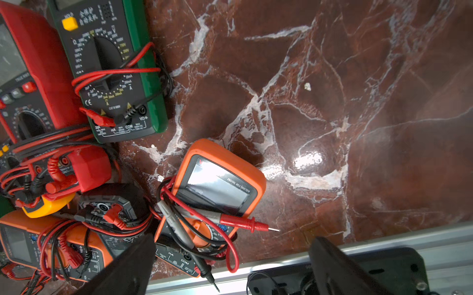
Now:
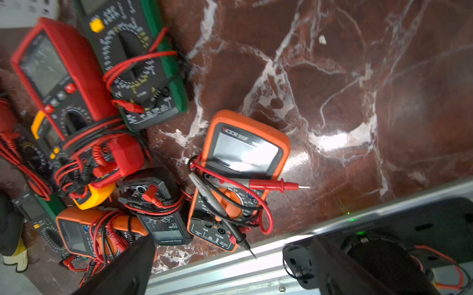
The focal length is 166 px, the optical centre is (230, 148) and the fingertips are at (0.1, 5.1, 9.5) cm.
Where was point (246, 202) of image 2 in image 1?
[216, 234]
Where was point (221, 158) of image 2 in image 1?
[194, 188]
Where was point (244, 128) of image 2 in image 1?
[221, 164]
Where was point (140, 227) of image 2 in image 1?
[99, 243]
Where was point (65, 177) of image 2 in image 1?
[12, 182]
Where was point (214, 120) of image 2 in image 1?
[191, 151]
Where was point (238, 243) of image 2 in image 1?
[202, 275]
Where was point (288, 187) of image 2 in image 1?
[258, 228]
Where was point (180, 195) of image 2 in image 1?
[147, 215]
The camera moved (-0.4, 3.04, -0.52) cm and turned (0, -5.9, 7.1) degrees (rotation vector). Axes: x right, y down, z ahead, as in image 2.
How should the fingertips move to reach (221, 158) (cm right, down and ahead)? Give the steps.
In image 1: (194, 188)
Lens distortion: small
Corrected for the turn = (194, 188) rotated by (0, 5.9, -7.1) degrees = (217, 190)
Parallax in y = 190 - 158 = 32 px
Pixels from centre = 190 - 148 = 42 px
Depth = (focal length * move down - pixels from centre * move ahead) / parallax = (166 * 3.04 - 42 * (-0.52)) / 32 = (504.64 - (-21.84)) / 32 = 526.48 / 32 = 16.5 cm
Right of the camera = (x - centre x) * depth / focal length = (221 - 230) * 16.5 / 166 = -0.9 cm
Down from the camera = (y - centre y) * depth / focal length = (158 - 148) * 16.5 / 166 = 1.0 cm
Offset = (right, down, depth) - fingertips = (-0.9, 1.0, 16.5) - (0.1, 5.1, 9.5) = (-1.0, -4.1, 7.0) cm
Between the fingers? no
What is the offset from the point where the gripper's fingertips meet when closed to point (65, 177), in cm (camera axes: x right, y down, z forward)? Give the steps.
In image 1: (12, 182)
Lens distortion: small
Corrected for the turn = (12, 182) rotated by (0, 5.9, -7.1) degrees = (58, 201)
Parallax in y = 201 - 177 = 24 px
Pixels from centre = 201 - 148 = 53 px
Depth = (focal length * move down - pixels from centre * move ahead) / parallax = (166 * 3.04 - 53 * (-0.52)) / 24 = (504.64 - (-27.56)) / 24 = 532.2 / 24 = 22.2 cm
Right of the camera: about -22.1 cm
Down from the camera: about 3.7 cm
Offset = (right, down, depth) - fingertips = (-22.1, 3.7, 22.2) - (0.1, 5.1, 9.5) = (-22.2, -1.4, 12.7) cm
Between the fingers? no
